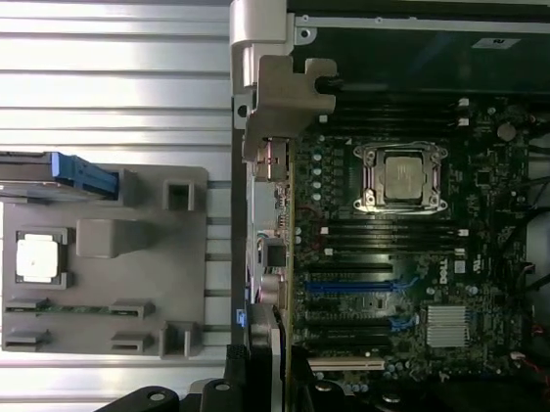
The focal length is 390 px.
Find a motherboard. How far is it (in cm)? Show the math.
Pixel: (404, 207)
Edges: (406, 97), (406, 379)
Apparent size = 379 - 97 = 282 px
True size: about 30.2 cm
Distance = focal length * true size / apparent size = 390 * 30.2 / 282 = 41.8 cm
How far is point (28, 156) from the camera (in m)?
0.265
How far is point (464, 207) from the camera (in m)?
0.412
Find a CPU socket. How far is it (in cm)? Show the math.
Pixel: (400, 171)
Edges: (363, 177), (440, 178)
Apparent size = sqrt((440 - 363)^2 + (178 - 177)^2) = 77 px
True size: about 8.3 cm
Distance = focal length * true size / apparent size = 390 * 8.3 / 77 = 42.0 cm
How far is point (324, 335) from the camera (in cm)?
41.2
